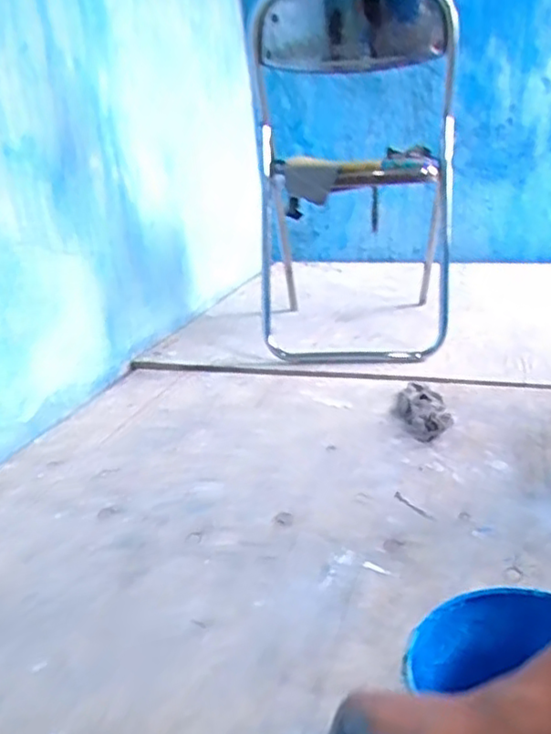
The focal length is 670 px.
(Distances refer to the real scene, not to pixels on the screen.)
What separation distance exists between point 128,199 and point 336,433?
75.9cm

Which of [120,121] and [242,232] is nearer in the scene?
[120,121]

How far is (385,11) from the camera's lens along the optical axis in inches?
49.44

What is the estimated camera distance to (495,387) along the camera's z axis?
128.7cm

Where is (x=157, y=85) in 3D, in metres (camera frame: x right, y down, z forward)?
(-0.280, -0.672, 1.671)

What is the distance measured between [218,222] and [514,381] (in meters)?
0.943

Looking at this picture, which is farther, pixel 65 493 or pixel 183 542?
pixel 65 493

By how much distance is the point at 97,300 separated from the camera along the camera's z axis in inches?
56.60

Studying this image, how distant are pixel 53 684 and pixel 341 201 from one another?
70.11 inches

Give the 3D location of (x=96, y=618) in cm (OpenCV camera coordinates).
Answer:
(-21.3, 30.1, 79.8)

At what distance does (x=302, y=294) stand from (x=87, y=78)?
77.2 centimetres

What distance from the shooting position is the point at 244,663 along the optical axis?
2.393 ft

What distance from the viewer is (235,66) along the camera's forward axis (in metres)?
2.039

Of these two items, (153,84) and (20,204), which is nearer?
(20,204)

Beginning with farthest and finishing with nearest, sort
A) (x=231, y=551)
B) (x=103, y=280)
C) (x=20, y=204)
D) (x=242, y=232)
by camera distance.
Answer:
(x=242, y=232) > (x=103, y=280) > (x=20, y=204) > (x=231, y=551)

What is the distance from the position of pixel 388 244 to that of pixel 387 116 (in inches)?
16.12

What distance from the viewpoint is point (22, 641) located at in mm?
776

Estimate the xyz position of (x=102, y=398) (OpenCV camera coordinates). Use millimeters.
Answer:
(-344, 65, 1363)

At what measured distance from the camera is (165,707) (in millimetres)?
695

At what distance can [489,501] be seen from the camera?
37.86 inches

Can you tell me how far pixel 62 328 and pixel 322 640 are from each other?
0.831 meters

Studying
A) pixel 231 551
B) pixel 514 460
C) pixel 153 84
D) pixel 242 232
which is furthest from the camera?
pixel 242 232

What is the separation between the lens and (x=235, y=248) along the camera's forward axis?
1915 millimetres
